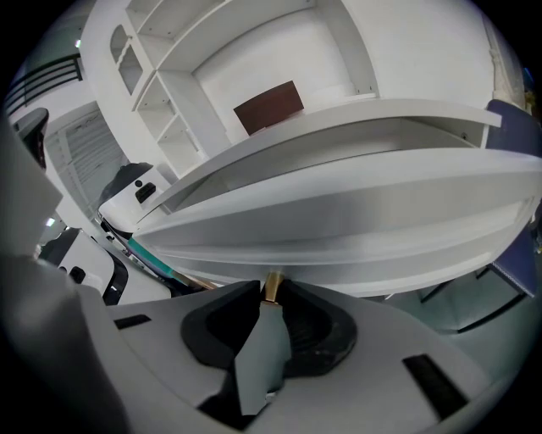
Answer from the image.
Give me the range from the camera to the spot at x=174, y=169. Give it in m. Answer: 0.581
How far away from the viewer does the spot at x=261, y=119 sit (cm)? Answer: 33.2
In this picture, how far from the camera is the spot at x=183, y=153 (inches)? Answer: 24.6
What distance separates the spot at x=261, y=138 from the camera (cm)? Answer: 10.3
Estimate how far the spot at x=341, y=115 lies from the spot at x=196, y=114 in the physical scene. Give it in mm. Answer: 663
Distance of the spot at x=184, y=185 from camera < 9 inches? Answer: yep
